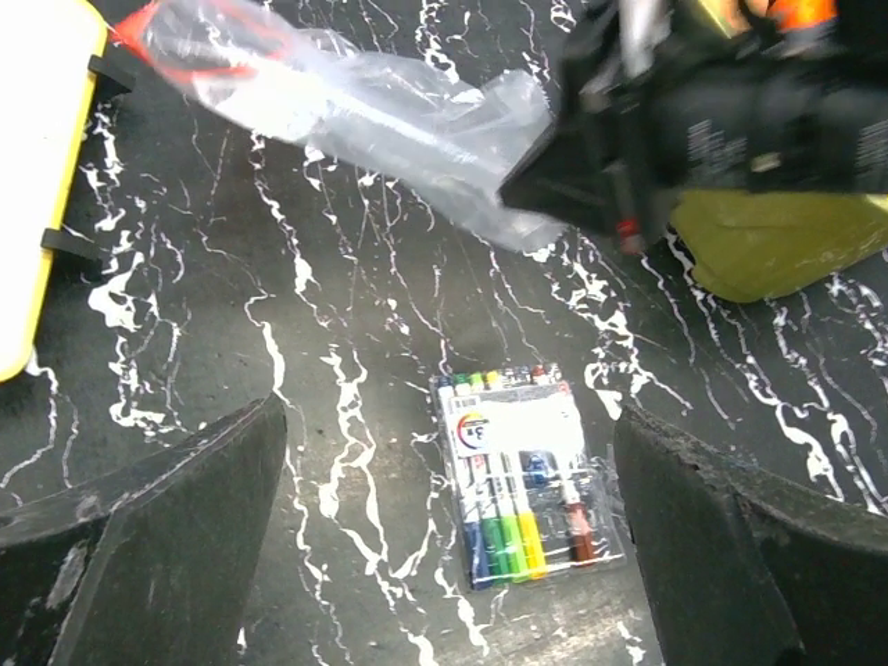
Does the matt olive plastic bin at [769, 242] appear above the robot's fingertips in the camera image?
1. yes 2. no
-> 1. yes
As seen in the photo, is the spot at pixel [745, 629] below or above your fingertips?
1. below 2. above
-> 1. below
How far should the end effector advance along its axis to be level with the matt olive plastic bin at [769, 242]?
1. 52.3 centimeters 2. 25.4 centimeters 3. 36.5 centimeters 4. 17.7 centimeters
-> 2. 25.4 centimeters
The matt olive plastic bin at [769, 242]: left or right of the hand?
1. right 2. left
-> 1. right
